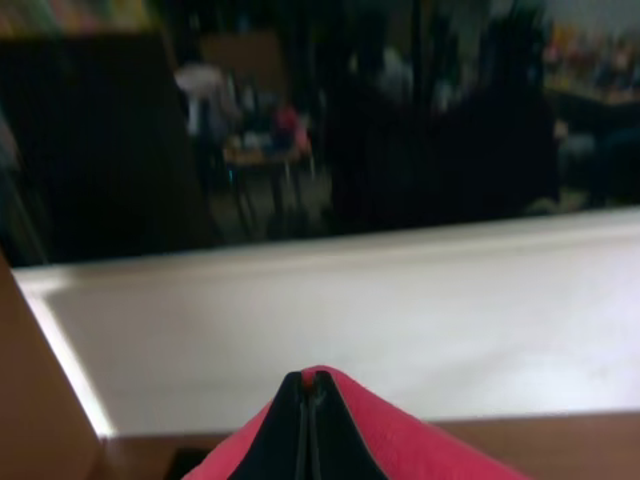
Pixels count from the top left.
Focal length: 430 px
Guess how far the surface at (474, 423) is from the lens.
Approximately 83 cm
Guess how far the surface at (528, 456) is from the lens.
Approximately 75 cm
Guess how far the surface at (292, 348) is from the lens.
Approximately 77 cm
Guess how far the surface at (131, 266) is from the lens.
Approximately 72 cm
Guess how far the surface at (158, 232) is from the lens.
Approximately 75 cm
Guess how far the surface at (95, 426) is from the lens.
Approximately 88 cm
